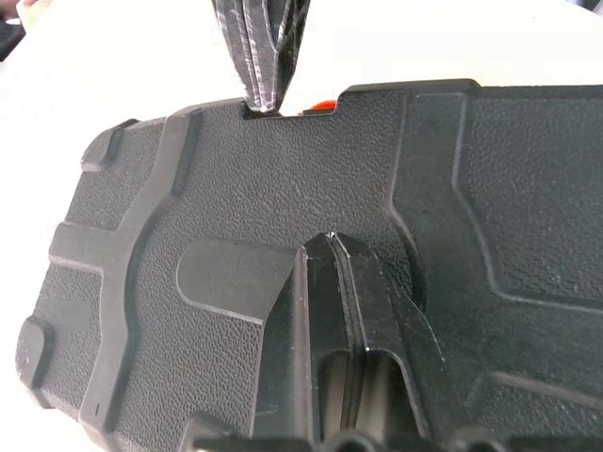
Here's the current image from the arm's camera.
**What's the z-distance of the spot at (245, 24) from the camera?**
99 mm

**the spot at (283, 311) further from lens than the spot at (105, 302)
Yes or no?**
no

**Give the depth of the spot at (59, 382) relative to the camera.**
147 mm

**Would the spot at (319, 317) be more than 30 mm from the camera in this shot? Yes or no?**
yes

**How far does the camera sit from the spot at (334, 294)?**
69 mm

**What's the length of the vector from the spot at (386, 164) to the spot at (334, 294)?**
50 mm

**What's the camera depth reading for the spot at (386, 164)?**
104 mm

